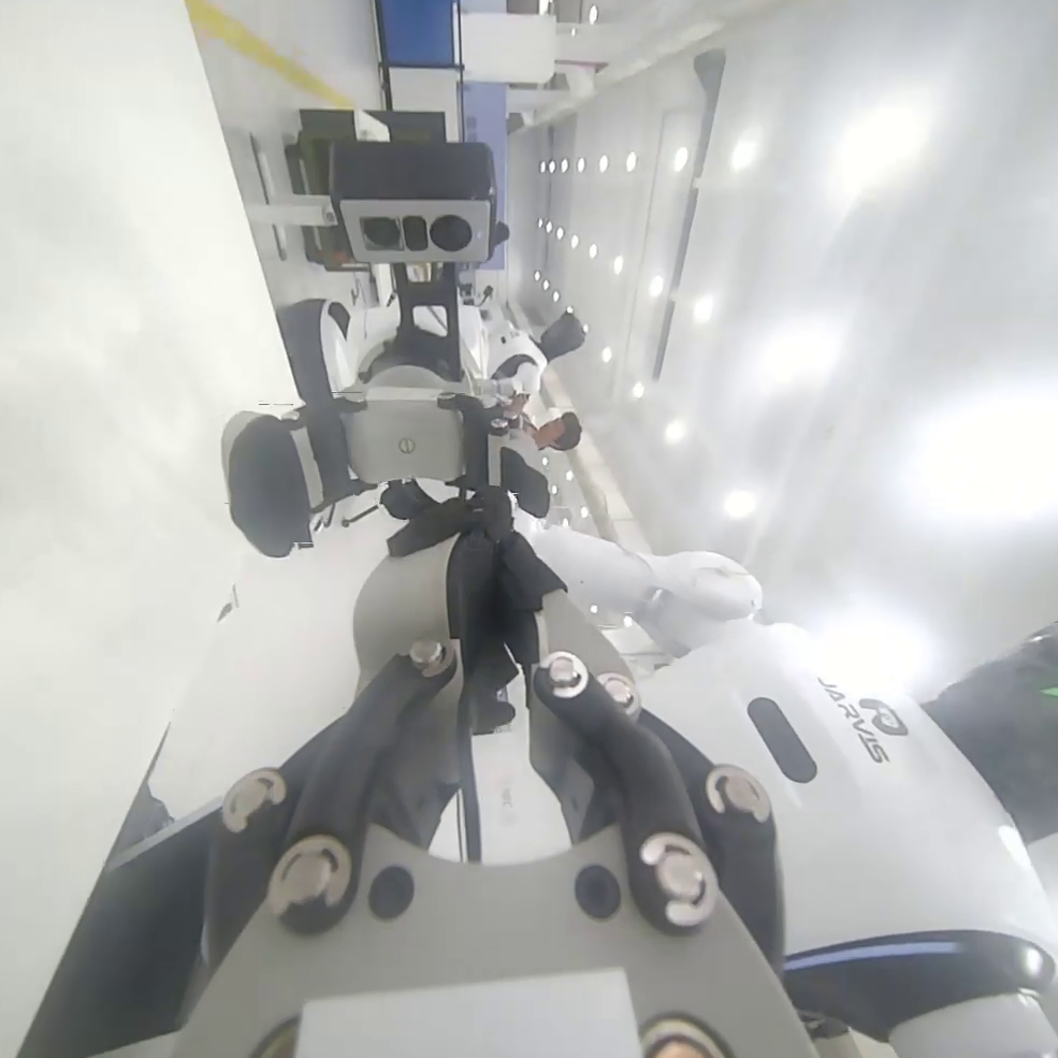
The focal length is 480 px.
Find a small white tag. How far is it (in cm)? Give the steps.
Position in the image: (550, 1048)
Endpoints: (295, 1057), (640, 1044)
Size in pixels = √((640 - 295)² + (1057 - 1044)²) = 345 px
Actual size ≈ 3.2 cm
Depth = focal length · actual size / size in pixels = 480 · 3.2 / 345 = 4.5 cm
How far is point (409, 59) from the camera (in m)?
4.804
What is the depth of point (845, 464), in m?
3.813
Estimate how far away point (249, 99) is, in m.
2.266
